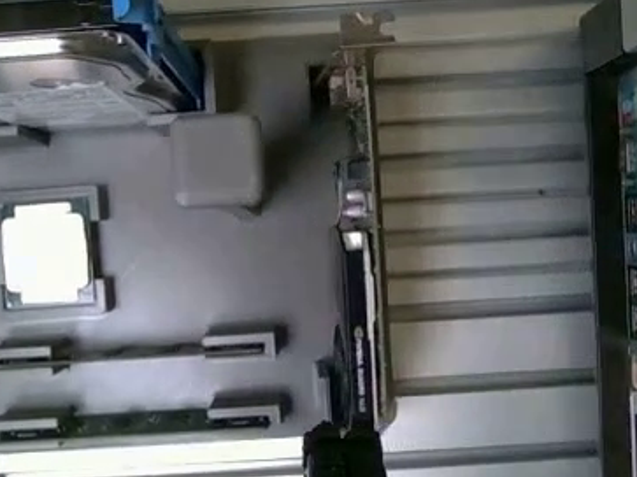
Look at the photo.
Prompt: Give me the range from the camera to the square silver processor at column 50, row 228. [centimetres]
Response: ~34.1 centimetres

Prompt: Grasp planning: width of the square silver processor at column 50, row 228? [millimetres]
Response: ~46 millimetres

